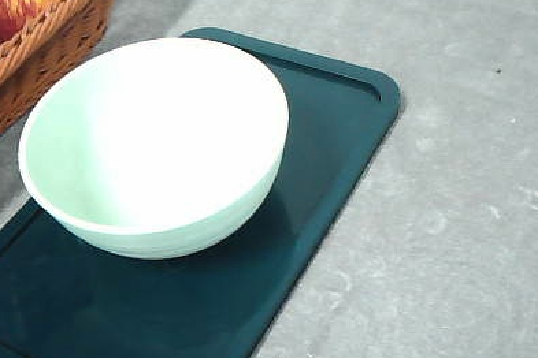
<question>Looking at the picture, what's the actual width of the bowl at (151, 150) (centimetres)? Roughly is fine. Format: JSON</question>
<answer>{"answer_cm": 13}</answer>
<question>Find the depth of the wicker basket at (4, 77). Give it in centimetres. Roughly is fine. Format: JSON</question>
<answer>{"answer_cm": 35}</answer>
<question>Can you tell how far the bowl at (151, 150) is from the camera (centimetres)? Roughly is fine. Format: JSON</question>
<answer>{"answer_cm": 35}</answer>
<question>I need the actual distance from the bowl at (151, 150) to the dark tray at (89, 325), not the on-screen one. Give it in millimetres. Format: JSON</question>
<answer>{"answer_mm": 107}</answer>
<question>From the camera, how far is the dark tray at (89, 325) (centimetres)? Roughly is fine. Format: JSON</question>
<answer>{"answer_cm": 31}</answer>
